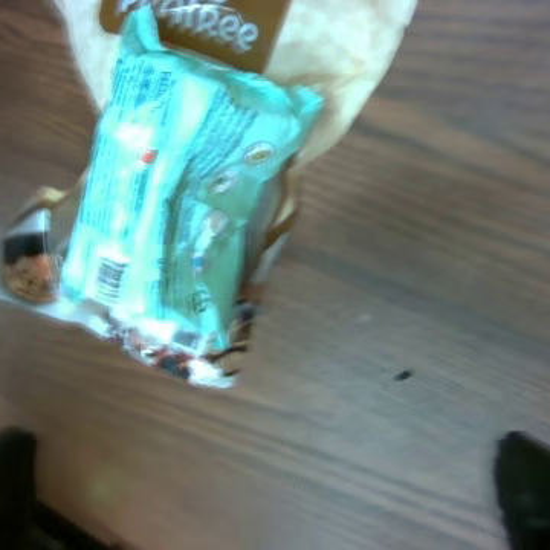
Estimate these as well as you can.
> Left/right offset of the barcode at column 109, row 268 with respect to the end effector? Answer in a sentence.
The left/right displacement of the barcode at column 109, row 268 relative to the tool tip is 68 mm to the left.
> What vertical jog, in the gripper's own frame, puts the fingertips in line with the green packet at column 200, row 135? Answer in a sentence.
For the arm to point straight at the green packet at column 200, row 135, its up/down shift in the tool frame is 43 mm up.
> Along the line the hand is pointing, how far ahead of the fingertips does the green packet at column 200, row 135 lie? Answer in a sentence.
Along the tool axis, the green packet at column 200, row 135 sits beyond the tool tip by 104 mm.
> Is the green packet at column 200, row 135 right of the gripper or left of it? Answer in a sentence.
To reach the green packet at column 200, row 135, the hand has to go left.
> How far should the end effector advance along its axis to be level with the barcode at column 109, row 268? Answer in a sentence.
Moving straight along its axis, the tool tip reaches the level of the barcode at column 109, row 268 after 110 mm.
